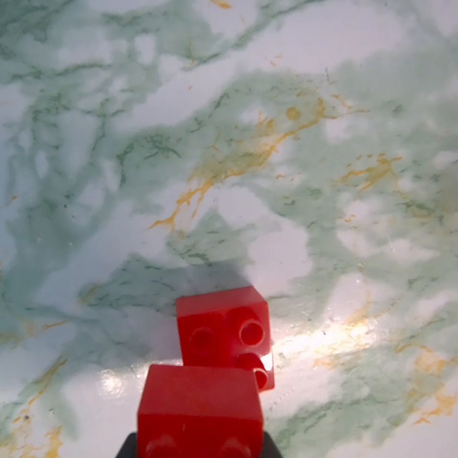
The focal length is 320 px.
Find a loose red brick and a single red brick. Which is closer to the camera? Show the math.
Loose red brick: pixel (221, 325), depth ≈ 11.1 cm
Single red brick: pixel (197, 410), depth ≈ 8.4 cm
Comparison: 8.4 < 11.1
Answer: single red brick
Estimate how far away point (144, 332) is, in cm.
12.7
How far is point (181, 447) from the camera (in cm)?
8.3
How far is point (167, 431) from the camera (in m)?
0.08
